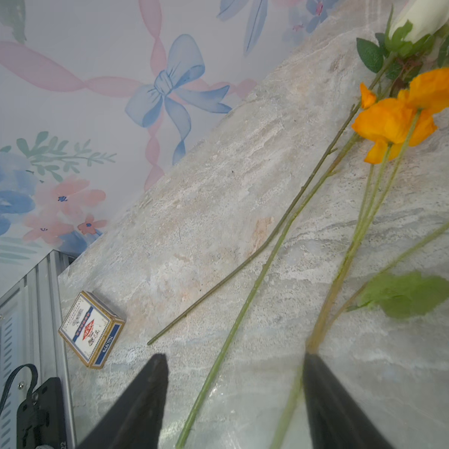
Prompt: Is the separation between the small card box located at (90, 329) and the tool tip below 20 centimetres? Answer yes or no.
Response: no

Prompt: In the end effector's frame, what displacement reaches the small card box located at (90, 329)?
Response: 18.2 centimetres to the left, 17.3 centimetres down, 17.4 centimetres forward

